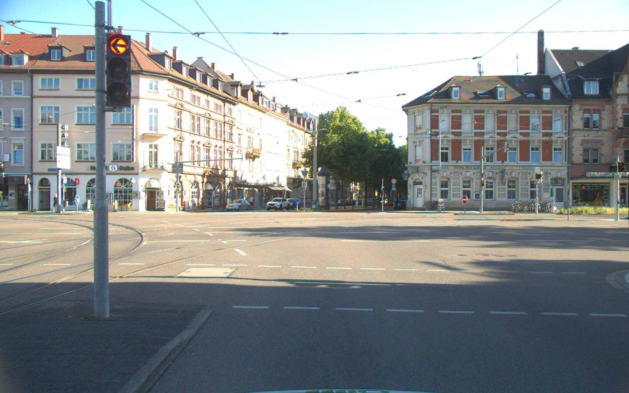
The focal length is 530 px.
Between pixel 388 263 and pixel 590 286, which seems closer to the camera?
pixel 590 286

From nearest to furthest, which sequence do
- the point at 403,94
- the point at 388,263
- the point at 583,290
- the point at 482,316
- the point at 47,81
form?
the point at 482,316
the point at 583,290
the point at 388,263
the point at 403,94
the point at 47,81

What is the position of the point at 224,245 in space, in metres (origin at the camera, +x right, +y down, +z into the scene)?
(-2.60, 1.37, 14.41)

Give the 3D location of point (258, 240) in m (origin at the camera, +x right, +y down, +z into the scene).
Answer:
(-1.85, 1.38, 16.10)

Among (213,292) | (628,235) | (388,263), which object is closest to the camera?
(213,292)

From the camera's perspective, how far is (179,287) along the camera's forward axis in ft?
26.6

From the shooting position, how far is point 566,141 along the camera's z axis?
2289 inches

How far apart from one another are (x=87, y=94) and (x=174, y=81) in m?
9.32

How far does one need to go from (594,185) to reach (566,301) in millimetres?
56983

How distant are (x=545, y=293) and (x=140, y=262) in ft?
25.3

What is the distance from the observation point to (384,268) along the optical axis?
35.4 ft

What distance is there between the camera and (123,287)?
800 cm

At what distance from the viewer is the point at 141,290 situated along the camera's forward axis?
7.84 meters

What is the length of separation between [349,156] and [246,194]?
19.3 metres

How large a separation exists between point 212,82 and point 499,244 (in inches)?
2455

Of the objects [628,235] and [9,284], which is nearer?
[9,284]

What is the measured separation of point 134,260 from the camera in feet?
36.7

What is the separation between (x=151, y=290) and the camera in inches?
309

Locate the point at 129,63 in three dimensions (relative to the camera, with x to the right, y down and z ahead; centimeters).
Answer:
(-221, -144, 616)

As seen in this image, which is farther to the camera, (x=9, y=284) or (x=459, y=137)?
(x=459, y=137)

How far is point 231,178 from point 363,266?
65218mm

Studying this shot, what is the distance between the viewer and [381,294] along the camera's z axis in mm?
7942

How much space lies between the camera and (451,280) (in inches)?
372
